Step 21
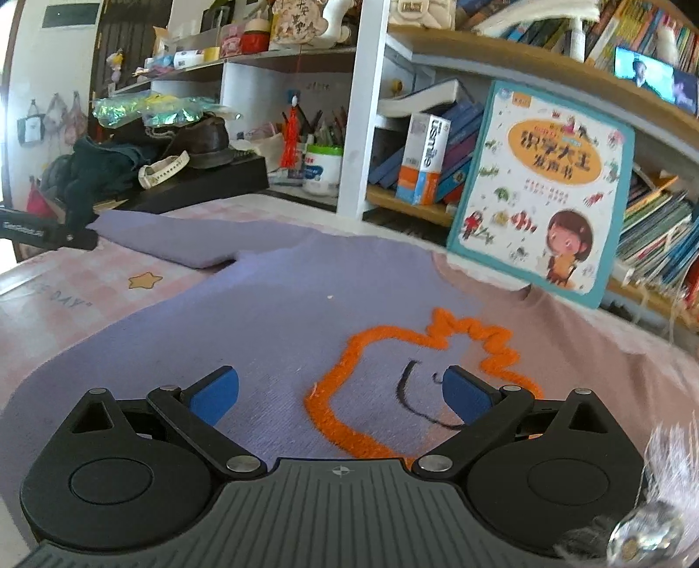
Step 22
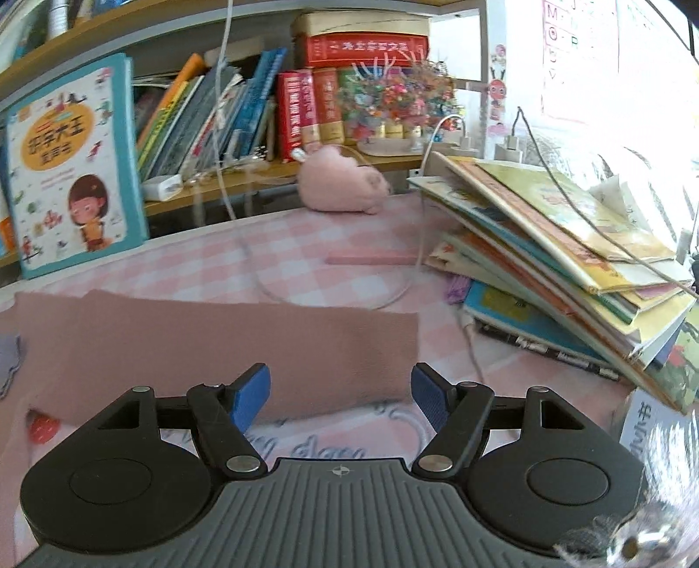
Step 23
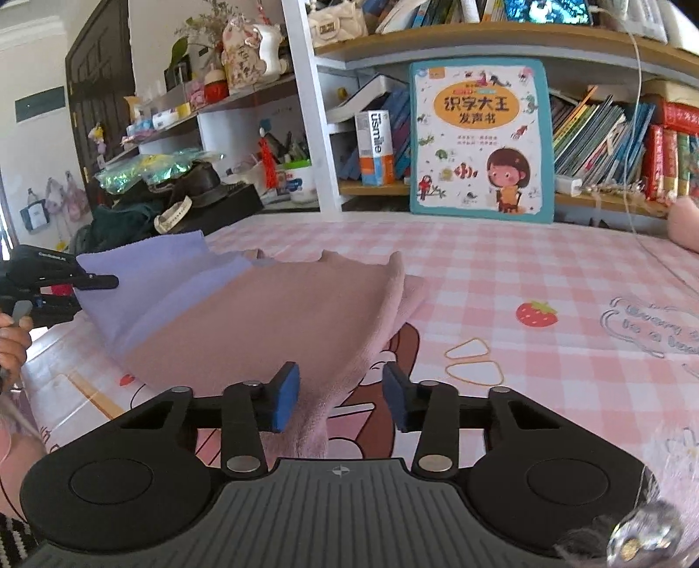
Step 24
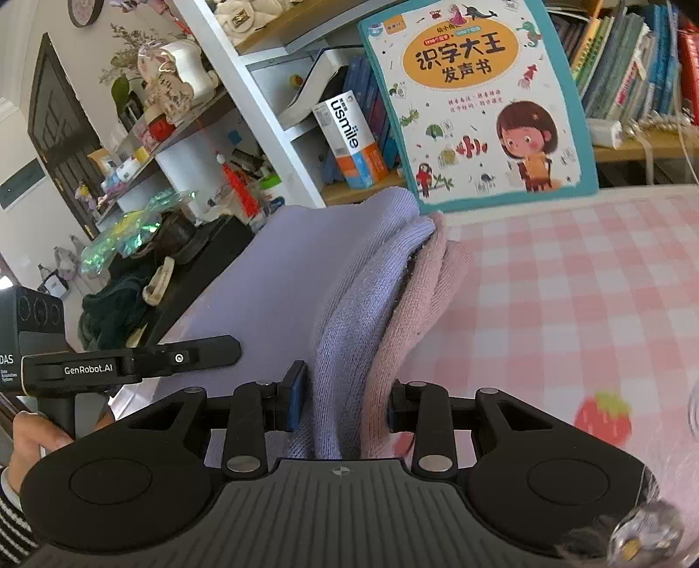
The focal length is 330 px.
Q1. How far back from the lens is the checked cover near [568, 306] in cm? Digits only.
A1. 19.9

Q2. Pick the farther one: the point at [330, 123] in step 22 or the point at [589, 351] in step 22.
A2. point at [330, 123] in step 22

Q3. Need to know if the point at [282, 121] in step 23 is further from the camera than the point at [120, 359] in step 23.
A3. Yes

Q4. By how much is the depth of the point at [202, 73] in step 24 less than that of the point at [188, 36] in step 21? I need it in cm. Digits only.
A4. 47.0

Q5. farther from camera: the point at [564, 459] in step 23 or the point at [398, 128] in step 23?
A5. point at [398, 128] in step 23

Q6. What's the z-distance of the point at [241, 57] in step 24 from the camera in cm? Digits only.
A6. 38.2

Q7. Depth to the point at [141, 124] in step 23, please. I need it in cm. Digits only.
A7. 92.0

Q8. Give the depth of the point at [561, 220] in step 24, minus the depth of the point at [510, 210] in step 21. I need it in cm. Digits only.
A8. -12.5

